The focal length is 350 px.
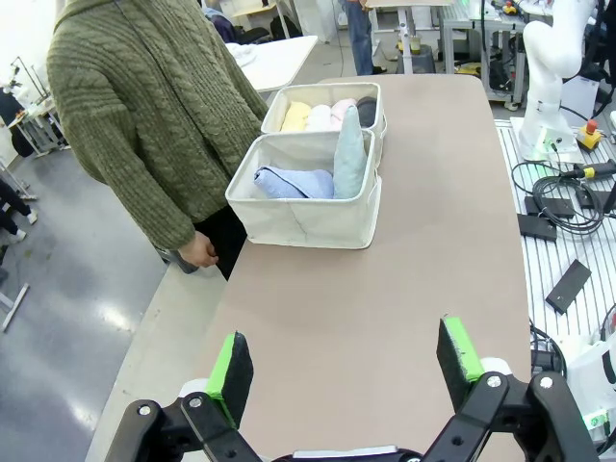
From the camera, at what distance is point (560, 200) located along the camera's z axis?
2.584 ft

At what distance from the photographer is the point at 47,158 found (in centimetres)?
382.1

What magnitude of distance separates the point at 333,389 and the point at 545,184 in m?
0.827

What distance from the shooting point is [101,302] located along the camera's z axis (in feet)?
6.525

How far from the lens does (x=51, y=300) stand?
2114mm

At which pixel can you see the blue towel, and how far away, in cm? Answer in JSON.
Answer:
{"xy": [288, 183], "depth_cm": 65.5}

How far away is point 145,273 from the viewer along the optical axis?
2.059 m

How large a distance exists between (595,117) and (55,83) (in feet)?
9.906

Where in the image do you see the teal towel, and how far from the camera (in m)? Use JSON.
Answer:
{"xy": [350, 154], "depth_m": 0.674}

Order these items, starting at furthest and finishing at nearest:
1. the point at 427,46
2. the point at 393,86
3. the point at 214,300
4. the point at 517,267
the point at 427,46
the point at 214,300
the point at 393,86
the point at 517,267

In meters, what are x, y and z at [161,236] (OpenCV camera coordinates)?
(-0.295, 0.004, 0.672)

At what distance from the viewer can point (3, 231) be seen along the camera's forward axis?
2.757 m

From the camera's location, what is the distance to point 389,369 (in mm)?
534

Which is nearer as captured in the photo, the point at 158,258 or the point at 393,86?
the point at 393,86

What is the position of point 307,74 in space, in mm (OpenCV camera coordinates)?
(17, -1646, 3350)

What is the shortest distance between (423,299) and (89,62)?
2.473 ft

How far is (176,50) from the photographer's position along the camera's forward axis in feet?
2.093

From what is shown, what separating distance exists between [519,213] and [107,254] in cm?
249.8

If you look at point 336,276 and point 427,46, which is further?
point 427,46
